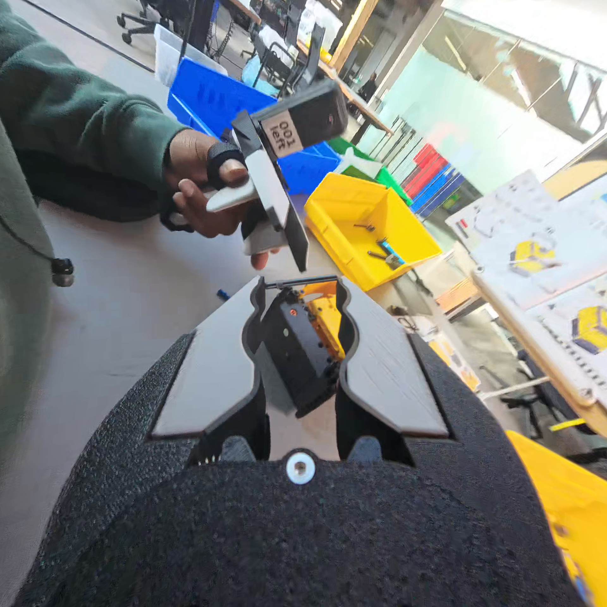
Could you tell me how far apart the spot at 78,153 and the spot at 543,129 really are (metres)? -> 5.044 m
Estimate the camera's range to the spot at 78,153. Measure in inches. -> Roughly 10.0 in from the viewpoint.
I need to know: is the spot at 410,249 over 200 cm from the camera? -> No.
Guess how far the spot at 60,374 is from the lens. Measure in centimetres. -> Roughly 17.9 cm.
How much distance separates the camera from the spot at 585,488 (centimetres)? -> Depth: 34.1 cm.
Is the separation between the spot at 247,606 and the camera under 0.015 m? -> No.
